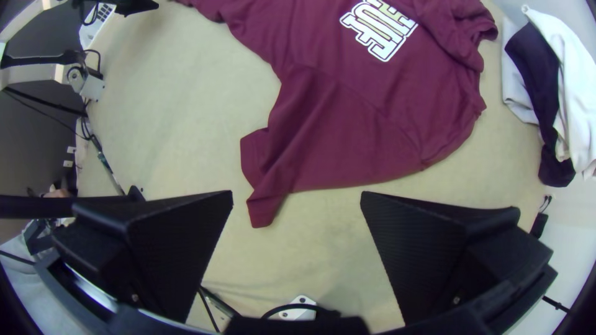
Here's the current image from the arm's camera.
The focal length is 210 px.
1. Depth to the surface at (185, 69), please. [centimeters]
Close to 30.0cm.
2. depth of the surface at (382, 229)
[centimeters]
The depth is 8.6cm.
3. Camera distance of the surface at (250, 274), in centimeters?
I'd estimate 24.2cm.
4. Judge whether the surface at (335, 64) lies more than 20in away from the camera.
no
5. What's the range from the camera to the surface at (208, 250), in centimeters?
It's roughly 7.8cm from the lens.
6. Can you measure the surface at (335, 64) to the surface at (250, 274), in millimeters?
roughly 300mm
